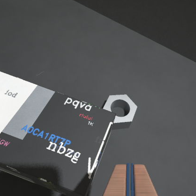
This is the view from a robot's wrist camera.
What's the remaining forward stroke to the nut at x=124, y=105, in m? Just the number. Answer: 0.149
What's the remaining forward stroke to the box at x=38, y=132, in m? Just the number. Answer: 0.063
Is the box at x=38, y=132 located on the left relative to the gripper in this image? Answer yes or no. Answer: yes
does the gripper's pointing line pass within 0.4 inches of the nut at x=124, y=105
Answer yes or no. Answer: no
